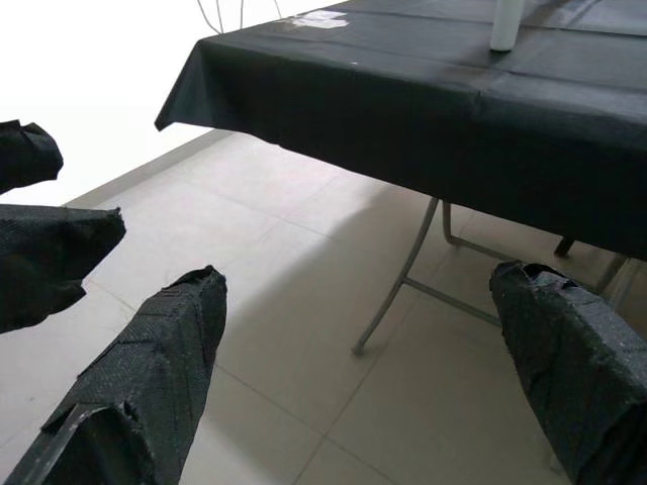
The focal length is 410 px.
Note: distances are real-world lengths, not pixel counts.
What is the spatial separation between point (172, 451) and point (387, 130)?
363mm

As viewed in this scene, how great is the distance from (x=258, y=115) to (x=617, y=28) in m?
0.44

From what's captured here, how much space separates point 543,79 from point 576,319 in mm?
362

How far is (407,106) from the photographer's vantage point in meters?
0.37

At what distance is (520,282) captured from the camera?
0.09 m

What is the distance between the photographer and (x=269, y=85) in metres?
0.47

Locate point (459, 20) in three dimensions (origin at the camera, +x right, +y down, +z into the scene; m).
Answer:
(0.186, -0.307, 0.570)

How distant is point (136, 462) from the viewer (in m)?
0.06

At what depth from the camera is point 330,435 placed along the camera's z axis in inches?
33.19

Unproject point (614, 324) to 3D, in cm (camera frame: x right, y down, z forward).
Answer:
(4.9, 1.5, 7.0)

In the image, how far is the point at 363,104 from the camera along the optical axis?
0.40 m

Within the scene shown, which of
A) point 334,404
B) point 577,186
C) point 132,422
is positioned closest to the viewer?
point 132,422

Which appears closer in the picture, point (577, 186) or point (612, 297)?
point (577, 186)

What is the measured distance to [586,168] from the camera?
300 millimetres

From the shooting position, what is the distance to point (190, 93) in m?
0.54

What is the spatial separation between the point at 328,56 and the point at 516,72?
194 millimetres

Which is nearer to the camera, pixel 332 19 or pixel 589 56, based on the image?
pixel 589 56

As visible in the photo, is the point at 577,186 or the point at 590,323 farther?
the point at 577,186

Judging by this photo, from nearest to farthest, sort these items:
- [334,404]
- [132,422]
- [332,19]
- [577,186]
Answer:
[132,422] < [577,186] < [332,19] < [334,404]

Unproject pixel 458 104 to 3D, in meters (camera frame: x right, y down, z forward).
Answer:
(0.112, -0.114, 0.346)

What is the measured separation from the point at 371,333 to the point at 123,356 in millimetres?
979

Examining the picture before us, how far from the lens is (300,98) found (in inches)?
17.73

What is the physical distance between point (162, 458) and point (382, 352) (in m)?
0.96
